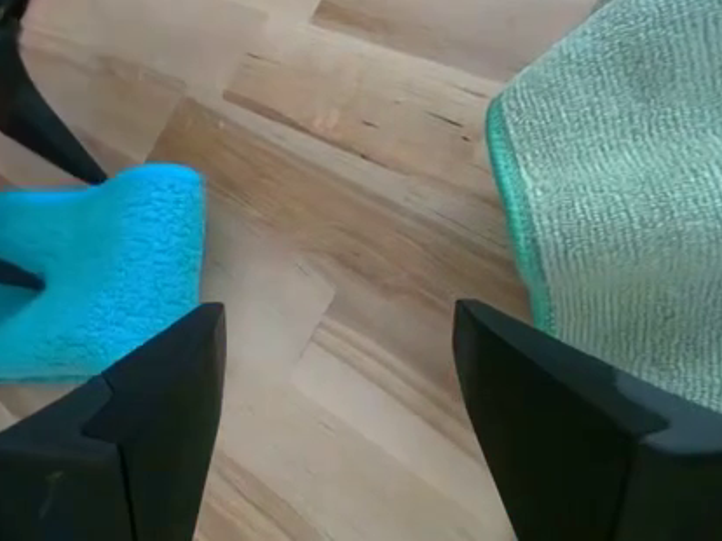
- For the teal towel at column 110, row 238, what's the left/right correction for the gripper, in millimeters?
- left: 79 millimeters
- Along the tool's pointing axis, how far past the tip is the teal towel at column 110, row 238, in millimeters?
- roughly 103 millimeters
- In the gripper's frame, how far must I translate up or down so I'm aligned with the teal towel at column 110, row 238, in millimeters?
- down: 22 millimeters
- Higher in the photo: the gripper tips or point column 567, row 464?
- the gripper tips
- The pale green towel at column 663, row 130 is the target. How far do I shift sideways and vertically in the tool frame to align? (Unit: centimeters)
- right: 8.6 centimeters, then up: 2.9 centimeters
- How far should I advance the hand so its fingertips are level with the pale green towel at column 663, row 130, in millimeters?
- roughly 50 millimeters
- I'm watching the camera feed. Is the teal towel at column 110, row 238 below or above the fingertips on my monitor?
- above
